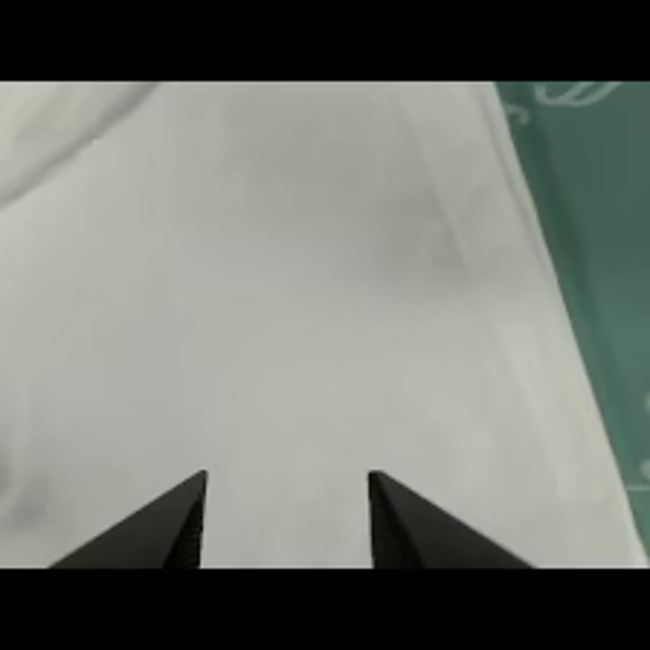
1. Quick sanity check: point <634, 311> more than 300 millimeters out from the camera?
no
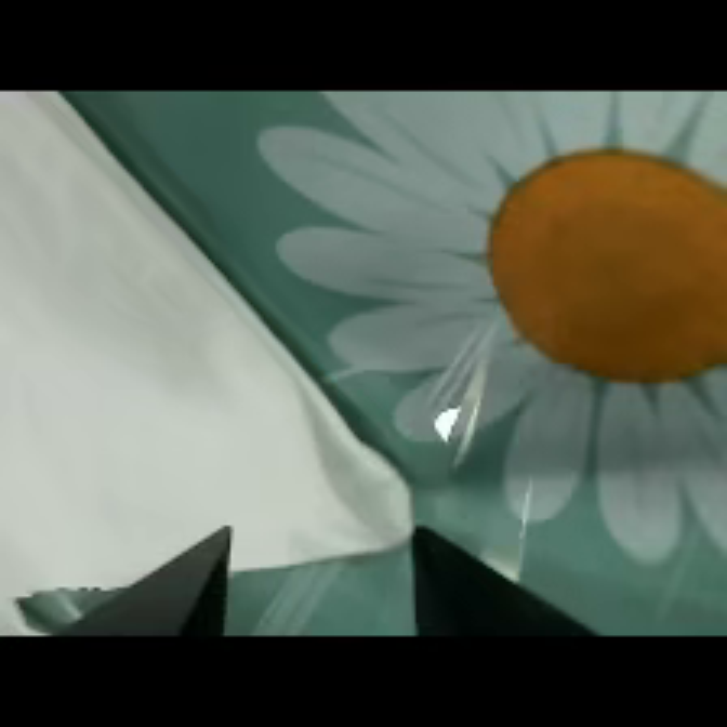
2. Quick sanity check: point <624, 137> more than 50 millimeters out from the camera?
yes
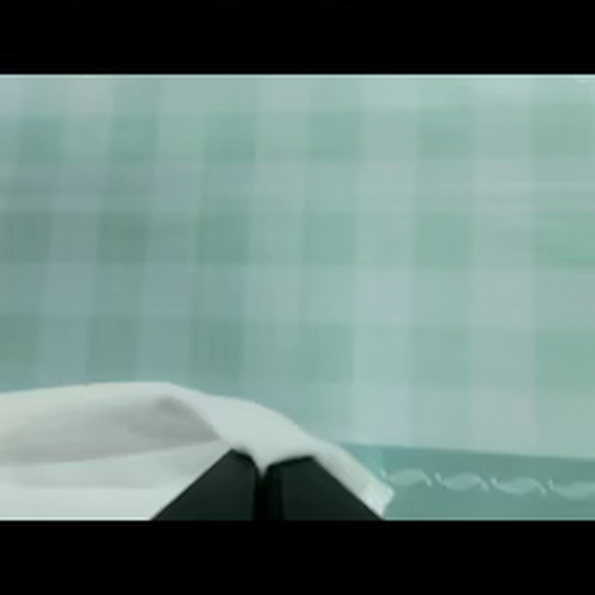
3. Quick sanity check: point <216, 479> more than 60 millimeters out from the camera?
yes
